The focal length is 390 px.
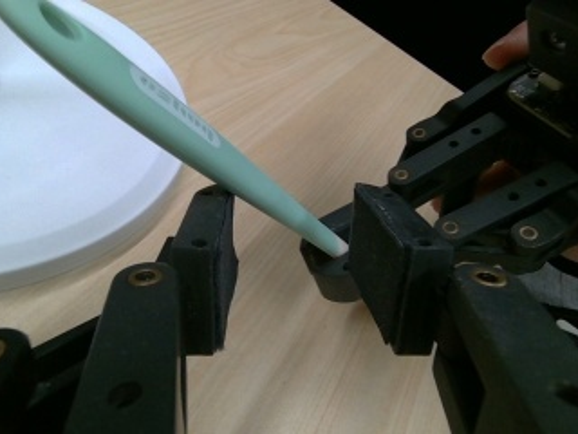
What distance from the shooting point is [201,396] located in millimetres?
147

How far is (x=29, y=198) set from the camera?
6.08 inches

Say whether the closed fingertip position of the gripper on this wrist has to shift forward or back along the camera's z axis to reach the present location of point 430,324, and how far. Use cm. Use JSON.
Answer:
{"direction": "back", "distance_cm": 3.0}

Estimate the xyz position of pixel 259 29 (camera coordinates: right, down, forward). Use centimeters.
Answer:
(-2.7, -16.3, 34.0)

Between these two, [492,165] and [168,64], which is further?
[168,64]

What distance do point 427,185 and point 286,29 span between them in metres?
0.265

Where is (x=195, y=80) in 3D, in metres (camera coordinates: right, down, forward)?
(-0.063, -0.092, 0.261)

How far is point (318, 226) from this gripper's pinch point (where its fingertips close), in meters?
0.010

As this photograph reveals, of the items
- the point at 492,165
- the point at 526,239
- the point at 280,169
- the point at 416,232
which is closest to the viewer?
the point at 416,232

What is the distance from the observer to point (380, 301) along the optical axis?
9.1 cm

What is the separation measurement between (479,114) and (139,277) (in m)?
0.149

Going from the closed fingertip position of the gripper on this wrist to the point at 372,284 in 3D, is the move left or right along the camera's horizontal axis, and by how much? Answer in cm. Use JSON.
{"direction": "right", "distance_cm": 1.7}

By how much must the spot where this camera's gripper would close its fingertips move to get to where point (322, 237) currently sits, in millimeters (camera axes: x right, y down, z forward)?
(7, -1, 14)

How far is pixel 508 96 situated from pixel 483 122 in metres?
0.014

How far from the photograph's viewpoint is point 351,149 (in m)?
0.288

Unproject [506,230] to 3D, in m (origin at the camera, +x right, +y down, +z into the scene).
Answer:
(0.073, 0.005, 0.136)

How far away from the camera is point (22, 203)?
0.152m

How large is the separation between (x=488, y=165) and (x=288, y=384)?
122 mm

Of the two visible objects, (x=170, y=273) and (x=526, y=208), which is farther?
(x=526, y=208)

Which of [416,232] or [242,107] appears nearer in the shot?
[416,232]

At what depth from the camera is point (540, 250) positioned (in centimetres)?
13.0

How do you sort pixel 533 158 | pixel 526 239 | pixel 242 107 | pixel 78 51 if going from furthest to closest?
1. pixel 242 107
2. pixel 533 158
3. pixel 526 239
4. pixel 78 51

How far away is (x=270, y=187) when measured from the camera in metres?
0.097

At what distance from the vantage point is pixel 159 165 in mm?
191

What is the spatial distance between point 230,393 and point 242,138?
151 millimetres

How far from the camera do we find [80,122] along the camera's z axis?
7.39 inches

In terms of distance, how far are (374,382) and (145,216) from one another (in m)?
0.130
